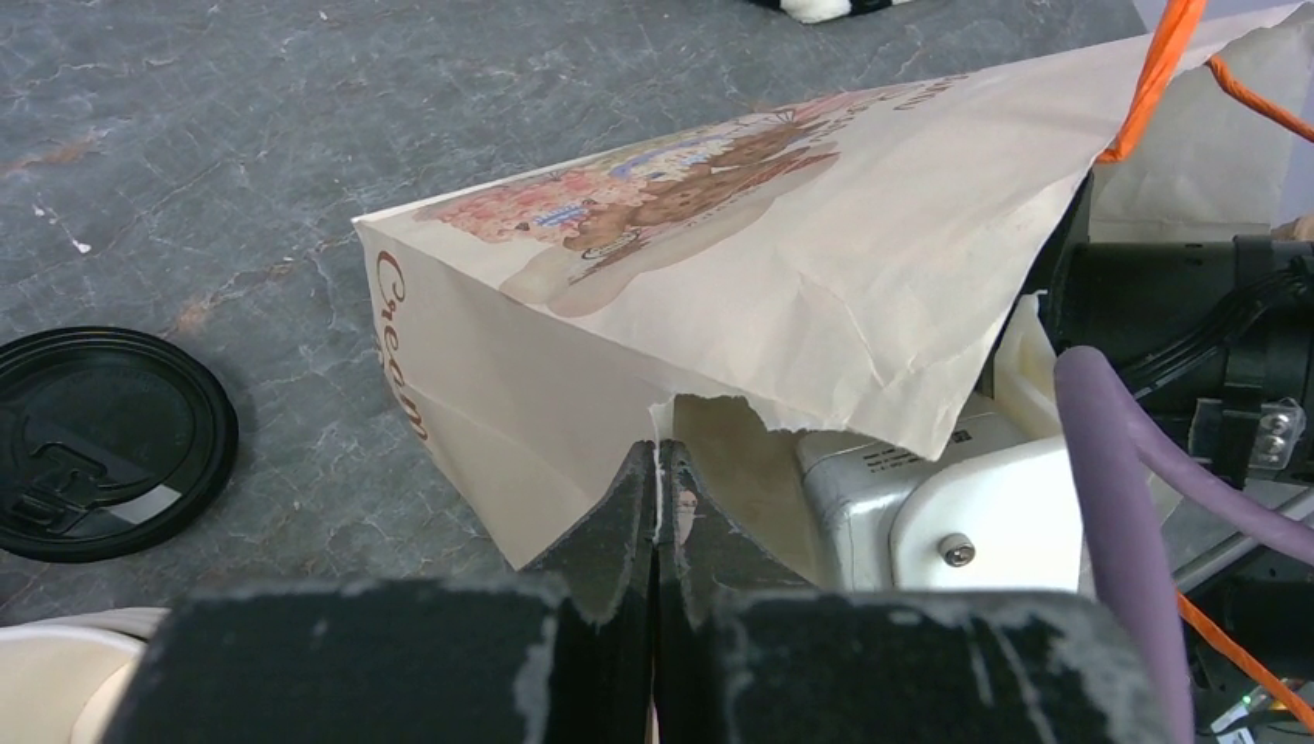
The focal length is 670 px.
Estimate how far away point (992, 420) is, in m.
0.129
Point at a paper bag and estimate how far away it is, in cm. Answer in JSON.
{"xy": [744, 279], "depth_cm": 14.0}
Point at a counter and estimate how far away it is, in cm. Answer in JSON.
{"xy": [233, 140], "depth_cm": 34.6}
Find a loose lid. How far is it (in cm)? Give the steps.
Position in the image: (101, 442)
Endpoints: (119, 329), (119, 555)
Size in the image = 555 − 329 = 226 px
True size ≈ 9.3 cm
Depth = focal length × true size / size in the image = 670 × 9.3 / 226 = 27.6 cm
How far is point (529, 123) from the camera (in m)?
0.404
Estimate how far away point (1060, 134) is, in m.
0.133
